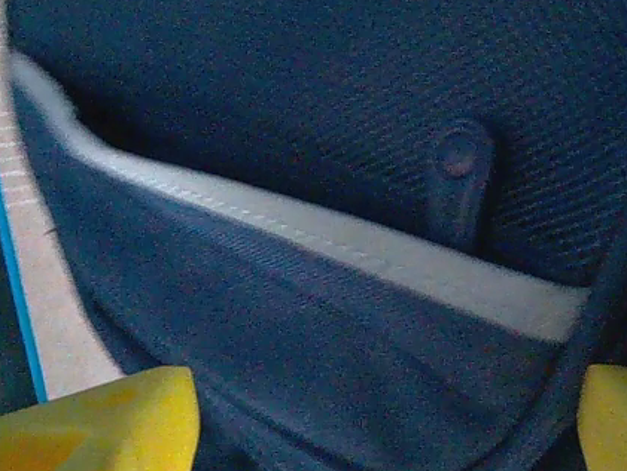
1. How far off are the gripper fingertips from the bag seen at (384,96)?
~0.054 meters
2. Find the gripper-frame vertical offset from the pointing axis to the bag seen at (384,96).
up 0.037 meters
